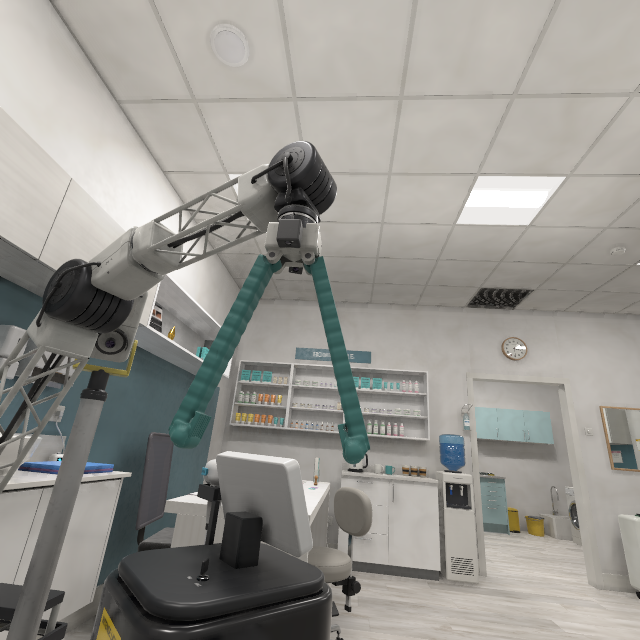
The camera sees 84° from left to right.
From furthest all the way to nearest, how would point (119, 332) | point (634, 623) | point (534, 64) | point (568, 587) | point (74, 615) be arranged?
point (568, 587) > point (634, 623) > point (74, 615) > point (534, 64) > point (119, 332)

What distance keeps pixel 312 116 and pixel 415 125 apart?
65.0 centimetres

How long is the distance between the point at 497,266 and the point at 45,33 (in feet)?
12.652

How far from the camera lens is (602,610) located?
302.1 centimetres

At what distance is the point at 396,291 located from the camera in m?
4.453

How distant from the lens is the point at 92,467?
163.9 cm

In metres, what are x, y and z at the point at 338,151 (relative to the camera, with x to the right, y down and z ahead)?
(0.129, -1.175, 2.454)

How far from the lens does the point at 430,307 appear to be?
478.7cm

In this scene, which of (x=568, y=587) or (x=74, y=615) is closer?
(x=74, y=615)

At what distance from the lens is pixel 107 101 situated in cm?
214.7

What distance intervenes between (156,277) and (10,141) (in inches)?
42.32

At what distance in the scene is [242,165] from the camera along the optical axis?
8.689 feet

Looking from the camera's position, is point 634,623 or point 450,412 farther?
point 450,412

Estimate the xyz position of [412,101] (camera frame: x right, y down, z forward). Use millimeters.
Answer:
(543, -1283, 2068)

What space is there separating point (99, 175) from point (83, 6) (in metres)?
0.792

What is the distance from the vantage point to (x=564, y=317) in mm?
4599

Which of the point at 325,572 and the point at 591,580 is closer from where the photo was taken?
the point at 325,572

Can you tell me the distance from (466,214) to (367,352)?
2.180 meters

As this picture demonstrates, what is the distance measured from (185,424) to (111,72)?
8.152 ft

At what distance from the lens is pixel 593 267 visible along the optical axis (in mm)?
3577

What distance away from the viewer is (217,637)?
49.5cm

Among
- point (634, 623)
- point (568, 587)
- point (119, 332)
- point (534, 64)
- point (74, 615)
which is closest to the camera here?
point (119, 332)

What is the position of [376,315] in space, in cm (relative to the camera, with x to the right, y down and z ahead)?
(77.1, -6.1, 480.4)
